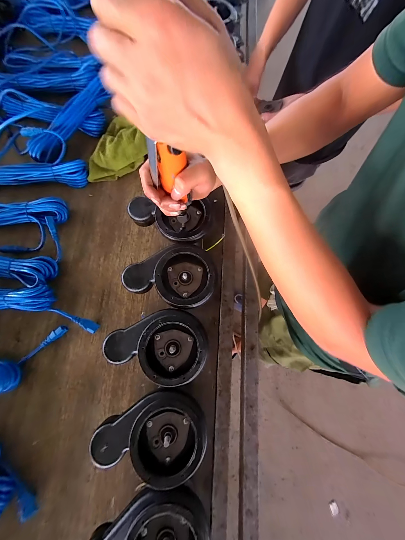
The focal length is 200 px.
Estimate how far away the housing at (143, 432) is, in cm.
30.5
